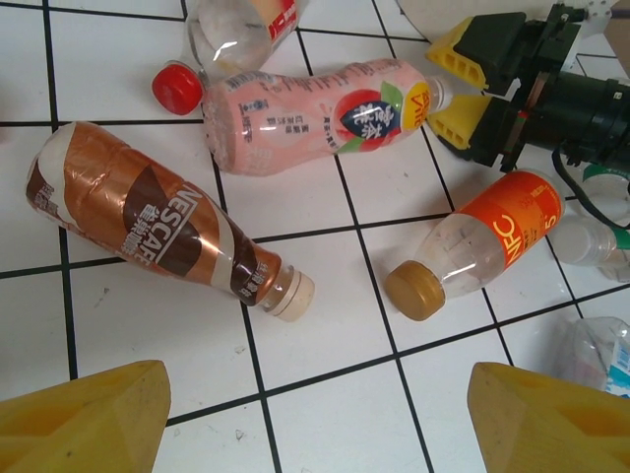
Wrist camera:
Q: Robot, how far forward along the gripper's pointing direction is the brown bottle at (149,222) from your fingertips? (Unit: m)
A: 0.11 m.
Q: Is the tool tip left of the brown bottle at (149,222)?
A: No.
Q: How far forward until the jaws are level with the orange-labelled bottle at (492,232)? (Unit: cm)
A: 18 cm.
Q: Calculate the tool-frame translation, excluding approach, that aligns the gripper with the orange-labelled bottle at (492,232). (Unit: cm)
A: Right 12 cm, down 5 cm.
